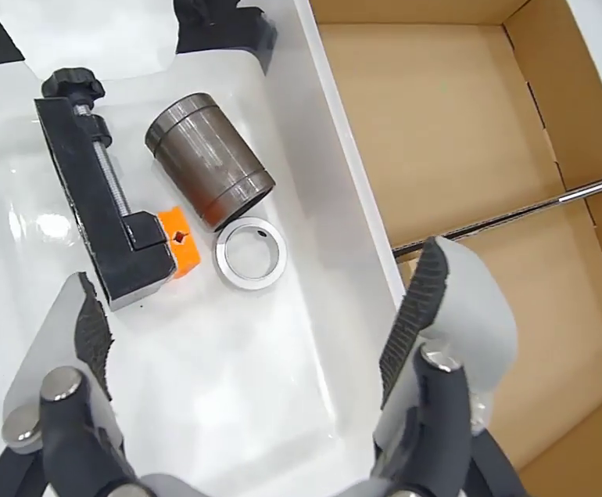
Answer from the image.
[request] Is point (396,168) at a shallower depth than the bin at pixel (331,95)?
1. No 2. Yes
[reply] 1.
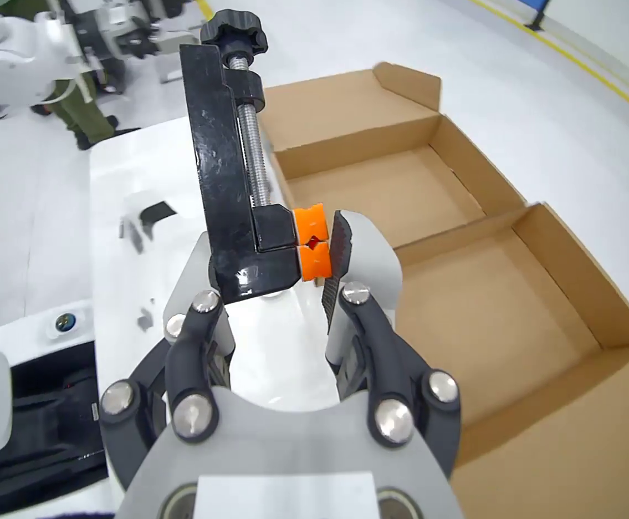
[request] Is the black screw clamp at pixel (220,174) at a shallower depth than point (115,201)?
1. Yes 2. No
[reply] 1.
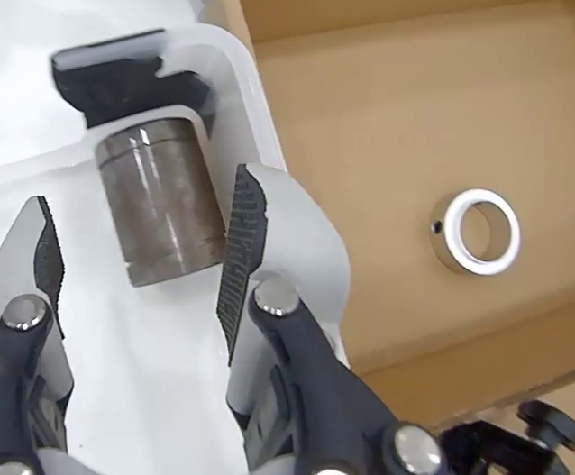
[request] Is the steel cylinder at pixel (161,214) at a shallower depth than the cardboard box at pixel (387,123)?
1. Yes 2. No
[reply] 1.
